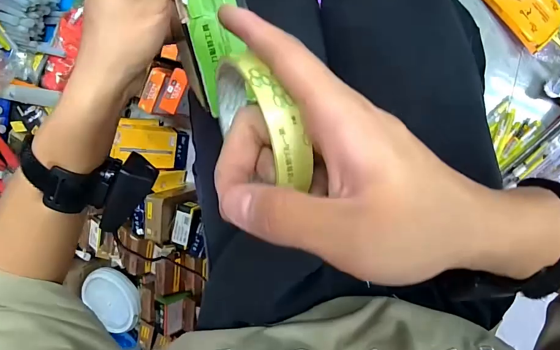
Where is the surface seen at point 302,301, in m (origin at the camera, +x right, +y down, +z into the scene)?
(0.024, 0.122, 0.353)

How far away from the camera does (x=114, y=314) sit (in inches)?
33.94

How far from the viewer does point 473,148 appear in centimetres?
32.6

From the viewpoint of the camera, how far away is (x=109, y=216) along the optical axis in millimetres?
287

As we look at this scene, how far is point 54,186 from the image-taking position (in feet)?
0.79

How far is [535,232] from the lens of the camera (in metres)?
0.16

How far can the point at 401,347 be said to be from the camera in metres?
0.28

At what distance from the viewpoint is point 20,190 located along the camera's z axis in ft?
0.77

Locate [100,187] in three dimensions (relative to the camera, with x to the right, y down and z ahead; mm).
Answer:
(-141, 10, 275)

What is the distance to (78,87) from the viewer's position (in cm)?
21.9

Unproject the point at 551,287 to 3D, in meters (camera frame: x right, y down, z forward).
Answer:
(0.176, 0.069, 0.186)

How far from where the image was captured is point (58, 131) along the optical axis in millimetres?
225
